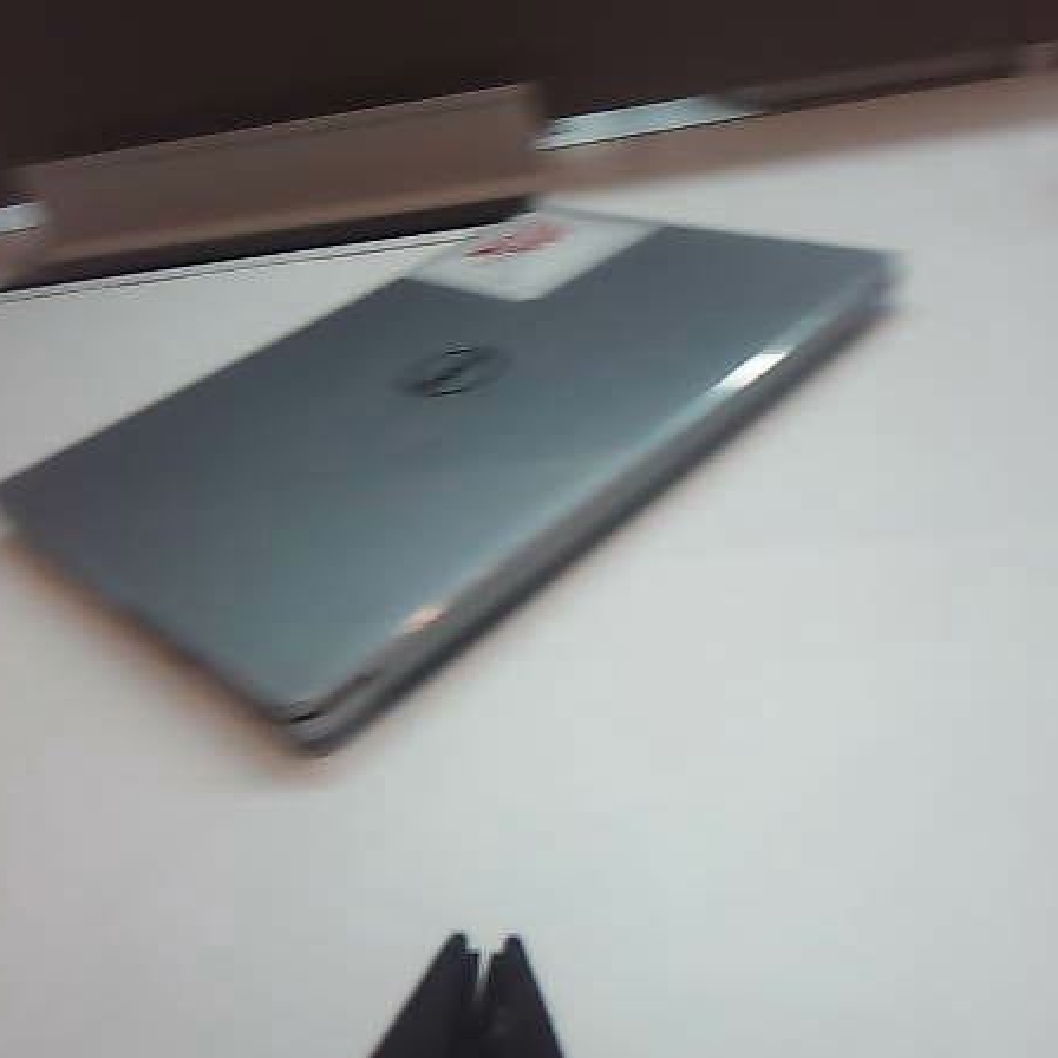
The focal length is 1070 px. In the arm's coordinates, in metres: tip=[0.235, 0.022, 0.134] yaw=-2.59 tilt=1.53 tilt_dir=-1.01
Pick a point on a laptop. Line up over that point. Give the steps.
Laptop: at (334, 506)
Going straight down, the gripper lands: below the image
Gap right in the image ~ -0.099 m
Gap up in the image ~ 0.257 m
Image right, in the arm's axes = (cos(yaw), sin(yaw)) = (cos(-2.59), sin(-2.59)) = (-0.852, -0.524)
Image up, in the arm's axes = (-sin(yaw), cos(yaw)) = (0.524, -0.852)
Move = gap right * image right + gap up * image up = -0.099 * (-0.852, -0.524) + 0.257 * (0.524, -0.852) = (0.219, -0.167) m
Target = tip + move = (0.235, 0.022) + (0.219, -0.167) = (0.454, -0.145) m
Distance to move = sqrt(0.219**2 + (-0.167)**2) = 0.275 m
Lined up already (within 0.02 m)? 0.275 >= 0.02, so no
